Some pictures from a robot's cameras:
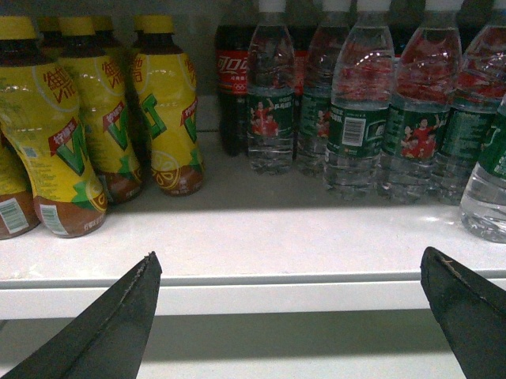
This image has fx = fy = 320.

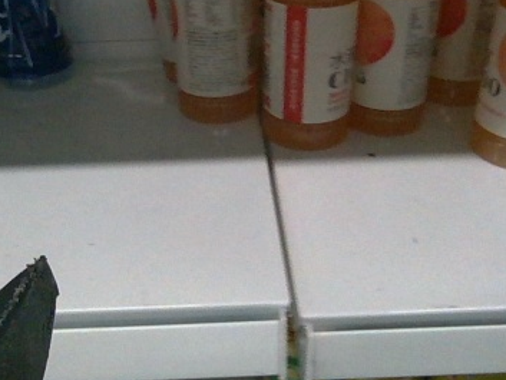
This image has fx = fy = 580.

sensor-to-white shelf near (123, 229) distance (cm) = 33.7
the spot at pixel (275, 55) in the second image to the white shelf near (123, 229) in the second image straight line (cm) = 15.4
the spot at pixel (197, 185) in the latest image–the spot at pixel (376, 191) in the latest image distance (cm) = 11.6
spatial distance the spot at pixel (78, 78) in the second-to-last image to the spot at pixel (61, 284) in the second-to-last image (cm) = 19.3
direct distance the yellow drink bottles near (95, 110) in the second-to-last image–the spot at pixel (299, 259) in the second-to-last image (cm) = 25.4
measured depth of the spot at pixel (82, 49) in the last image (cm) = 54.5
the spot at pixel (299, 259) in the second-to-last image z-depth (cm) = 30.8
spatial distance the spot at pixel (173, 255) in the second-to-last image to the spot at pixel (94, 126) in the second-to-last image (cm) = 15.9
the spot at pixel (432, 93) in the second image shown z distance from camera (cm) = 46.4
